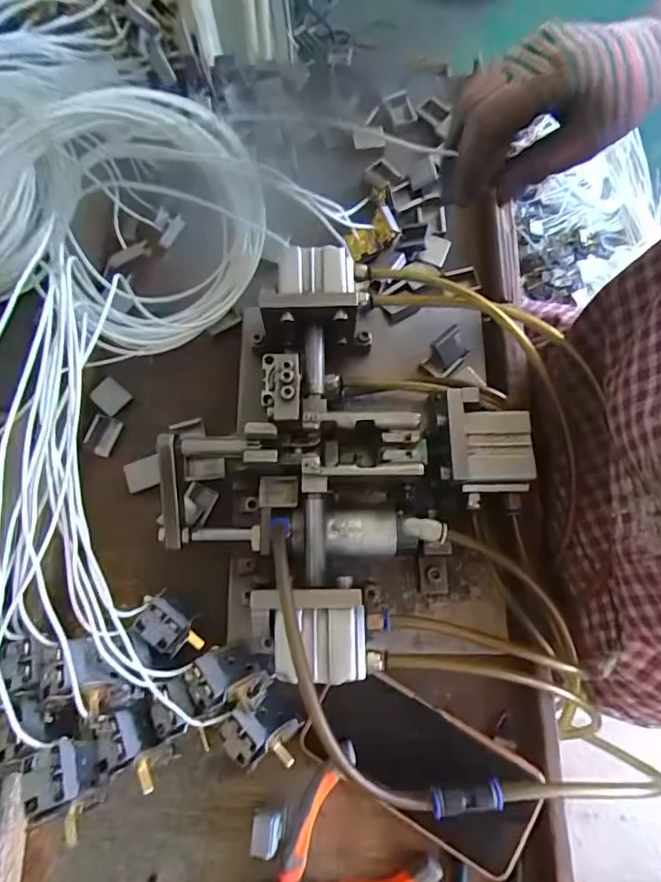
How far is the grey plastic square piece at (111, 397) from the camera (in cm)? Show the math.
Edges: (98, 384), (123, 409)
Real span ≈ 3.1 cm
Span in the image = √((123 - 98)² + (409 - 384)²) = 35 px
Focal length ≈ 490 px
Depth = focal length · real span / span in the image = 490 · 3.1 / 35 = 43.4 cm
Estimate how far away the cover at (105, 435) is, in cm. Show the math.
Edges: (112, 417), (94, 454)
Real span ≈ 3.6 cm
Span in the image = √((112 - 94)² + (454 - 417)²) = 41 px
Depth = focal length · real span / span in the image = 490 · 3.6 / 41 = 43.0 cm
